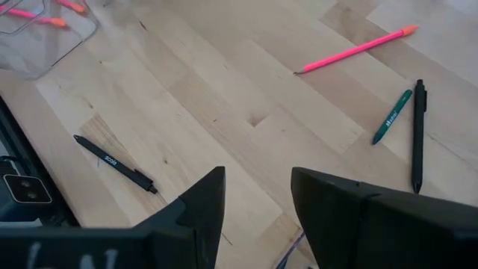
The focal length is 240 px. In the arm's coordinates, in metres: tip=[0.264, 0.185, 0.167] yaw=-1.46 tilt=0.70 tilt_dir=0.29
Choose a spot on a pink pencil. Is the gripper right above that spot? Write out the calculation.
Pink pencil: pixel (407, 31)
Going straight down, the gripper lands at: (269, 200)
Gap right in the image: about 0.200 m
Gap up in the image: about 0.230 m
Image right, in the arm's axes = (cos(yaw), sin(yaw)) = (cos(-1.46), sin(-1.46)) = (0.111, -0.994)
Image up, in the arm's axes = (-sin(yaw), cos(yaw)) = (0.994, 0.111)
Move = gap right * image right + gap up * image up = 0.200 * (0.111, -0.994) + 0.230 * (0.994, 0.111) = (0.251, -0.173) m
New position = tip + move = (0.264, 0.185) + (0.251, -0.173) = (0.515, 0.012) m
Distance to move = sqrt(0.251^2 + (-0.173)^2) = 0.305 m
Lined up (within 0.02 m)? 0.305 >= 0.02, so no
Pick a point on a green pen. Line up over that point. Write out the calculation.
Green pen: pixel (405, 96)
Going straight down, the gripper lands at: (269, 200)
Gap right in the image: about 0.177 m
Gap up in the image: about 0.128 m
Image right, in the arm's axes = (cos(yaw), sin(yaw)) = (cos(-1.46), sin(-1.46)) = (0.111, -0.994)
Image up, in the arm's axes = (-sin(yaw), cos(yaw)) = (0.994, 0.111)
Move = gap right * image right + gap up * image up = 0.177 * (0.111, -0.994) + 0.128 * (0.994, 0.111) = (0.147, -0.162) m
New position = tip + move = (0.264, 0.185) + (0.147, -0.162) = (0.411, 0.023) m
Distance to move = sqrt(0.147^2 + (-0.162)^2) = 0.219 m
Lined up already (within 0.02 m)? 0.219 >= 0.02, so no
